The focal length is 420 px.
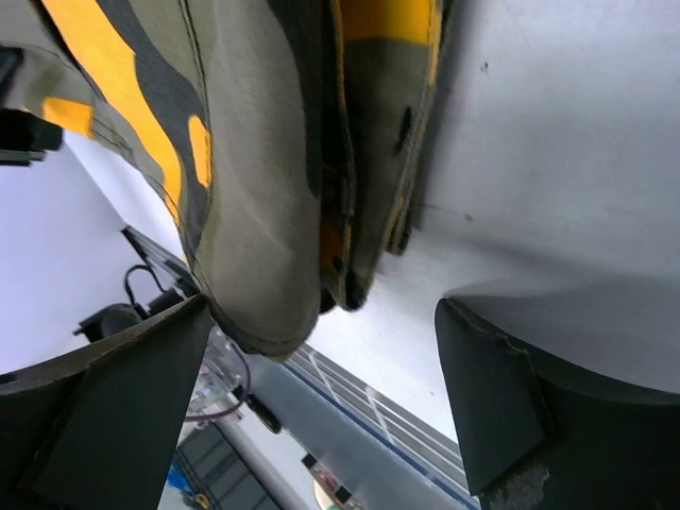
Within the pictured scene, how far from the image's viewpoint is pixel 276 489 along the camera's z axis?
8.913 feet

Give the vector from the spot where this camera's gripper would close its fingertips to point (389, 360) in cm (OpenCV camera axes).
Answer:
(3.2, 3.6, 7.2)

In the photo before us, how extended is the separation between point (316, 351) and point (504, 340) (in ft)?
0.771

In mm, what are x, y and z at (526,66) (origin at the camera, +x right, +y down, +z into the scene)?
(35, -37, 77)

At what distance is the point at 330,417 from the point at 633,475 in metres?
0.420

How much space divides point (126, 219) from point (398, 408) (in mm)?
640

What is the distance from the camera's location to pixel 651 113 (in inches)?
2.65

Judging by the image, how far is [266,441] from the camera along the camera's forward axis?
9.705ft

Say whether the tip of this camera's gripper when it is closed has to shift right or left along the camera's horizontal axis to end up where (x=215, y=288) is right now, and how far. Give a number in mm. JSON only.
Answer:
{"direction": "left", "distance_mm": 34}

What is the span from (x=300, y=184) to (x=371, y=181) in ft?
0.086

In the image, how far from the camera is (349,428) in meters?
0.418

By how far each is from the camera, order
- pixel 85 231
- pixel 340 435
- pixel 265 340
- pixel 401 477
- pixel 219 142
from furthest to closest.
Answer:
pixel 85 231, pixel 340 435, pixel 401 477, pixel 265 340, pixel 219 142

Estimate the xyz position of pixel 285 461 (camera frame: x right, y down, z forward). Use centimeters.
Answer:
(-37.4, 135.9, 280.9)

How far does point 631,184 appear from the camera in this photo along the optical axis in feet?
0.251

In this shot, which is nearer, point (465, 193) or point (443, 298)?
point (465, 193)

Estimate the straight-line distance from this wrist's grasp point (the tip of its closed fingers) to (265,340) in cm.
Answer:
2.8

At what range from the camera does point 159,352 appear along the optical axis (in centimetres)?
10.8

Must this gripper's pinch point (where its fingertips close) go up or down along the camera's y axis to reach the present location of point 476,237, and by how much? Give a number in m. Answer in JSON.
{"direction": "up", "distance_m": 0.023}

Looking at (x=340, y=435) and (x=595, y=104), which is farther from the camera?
(x=340, y=435)

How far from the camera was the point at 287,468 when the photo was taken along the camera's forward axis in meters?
2.769

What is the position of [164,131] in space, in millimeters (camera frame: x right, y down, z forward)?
(-59, -44, 139)

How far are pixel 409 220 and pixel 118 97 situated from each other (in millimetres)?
112

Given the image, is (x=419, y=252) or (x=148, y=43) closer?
(x=148, y=43)

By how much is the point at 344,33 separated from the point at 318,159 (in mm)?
29

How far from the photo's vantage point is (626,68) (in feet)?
0.217

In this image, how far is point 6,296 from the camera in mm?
718

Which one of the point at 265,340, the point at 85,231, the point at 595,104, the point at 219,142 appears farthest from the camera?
the point at 85,231
